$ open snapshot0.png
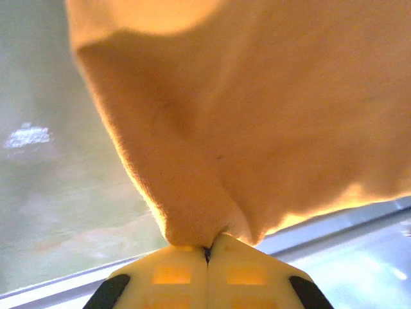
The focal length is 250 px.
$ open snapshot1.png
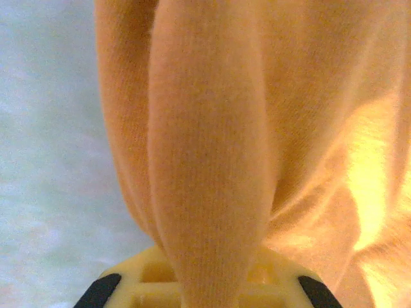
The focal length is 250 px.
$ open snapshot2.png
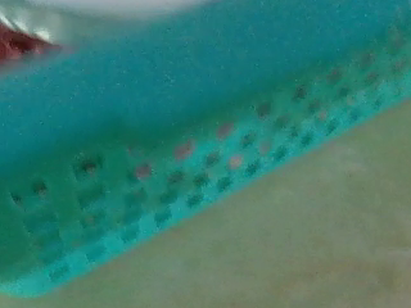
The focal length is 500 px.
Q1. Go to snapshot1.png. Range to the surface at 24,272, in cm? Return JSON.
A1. {"value_cm": 18.5}

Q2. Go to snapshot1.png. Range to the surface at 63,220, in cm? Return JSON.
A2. {"value_cm": 17.1}

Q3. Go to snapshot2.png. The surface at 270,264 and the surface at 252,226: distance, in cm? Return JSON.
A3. {"value_cm": 1.4}

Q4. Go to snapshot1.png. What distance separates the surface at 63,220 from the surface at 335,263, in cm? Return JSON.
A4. {"value_cm": 18.4}

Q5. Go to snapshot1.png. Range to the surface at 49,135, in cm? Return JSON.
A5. {"value_cm": 15.5}

